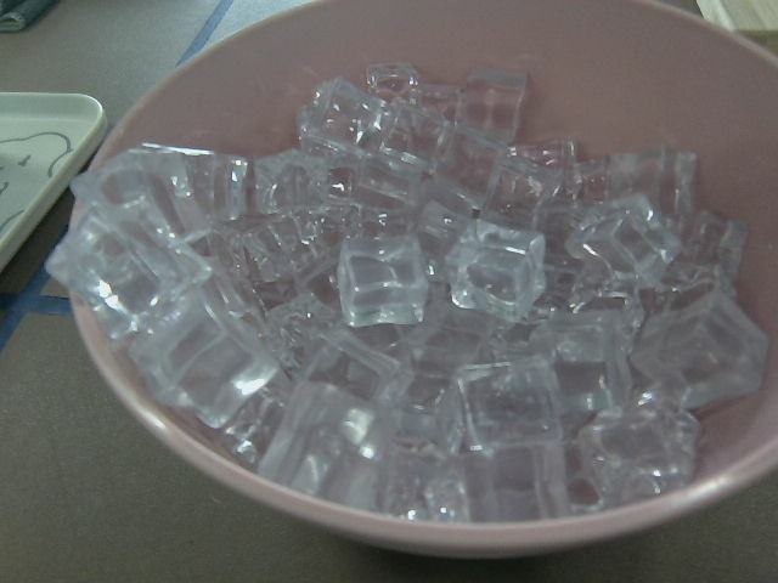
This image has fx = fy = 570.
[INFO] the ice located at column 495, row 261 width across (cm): 3
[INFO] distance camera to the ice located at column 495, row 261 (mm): 173
